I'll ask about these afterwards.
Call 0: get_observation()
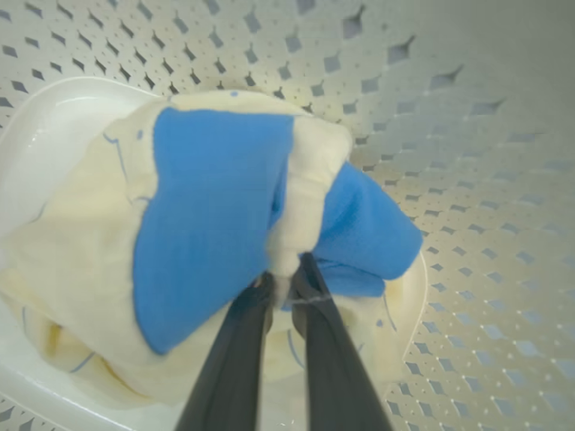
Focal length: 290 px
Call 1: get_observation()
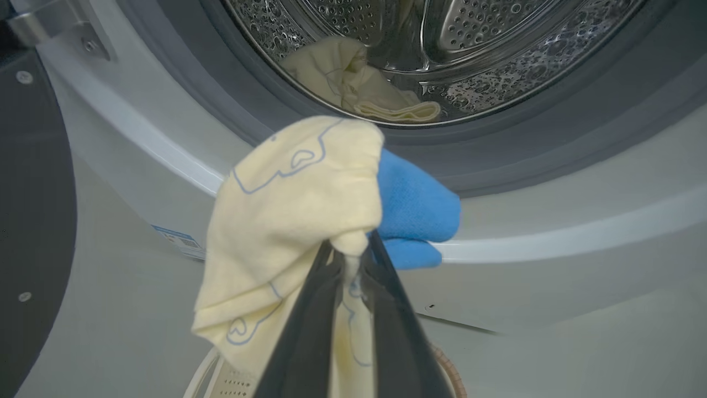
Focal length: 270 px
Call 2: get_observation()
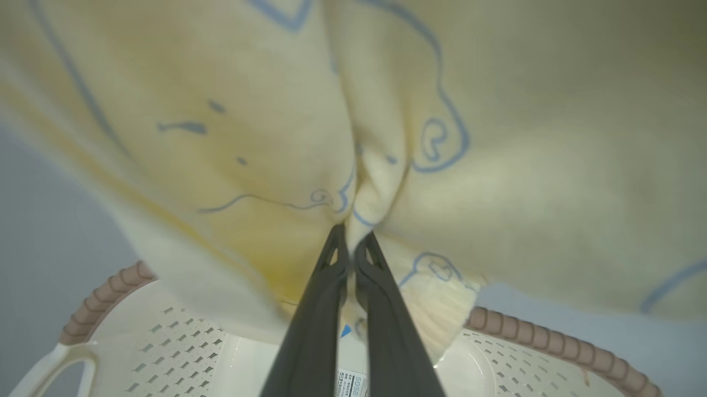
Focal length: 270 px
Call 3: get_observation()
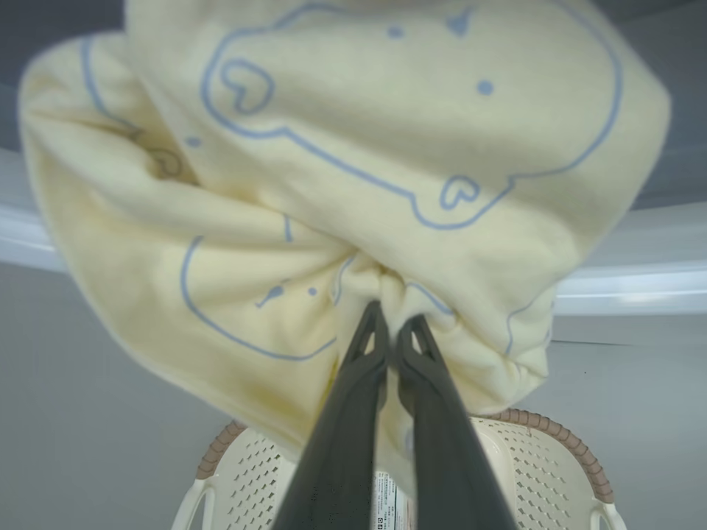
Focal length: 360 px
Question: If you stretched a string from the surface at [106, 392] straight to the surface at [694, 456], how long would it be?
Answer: 70.5 centimetres

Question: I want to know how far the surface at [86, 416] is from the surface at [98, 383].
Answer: 3.9 centimetres

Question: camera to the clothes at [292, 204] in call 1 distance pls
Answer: 9.5 centimetres

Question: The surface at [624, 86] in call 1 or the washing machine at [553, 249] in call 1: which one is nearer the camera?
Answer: the surface at [624, 86] in call 1

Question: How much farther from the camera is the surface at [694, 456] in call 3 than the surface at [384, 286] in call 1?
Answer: 29.8 centimetres

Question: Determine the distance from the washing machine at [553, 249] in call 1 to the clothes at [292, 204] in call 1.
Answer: 24.3 centimetres

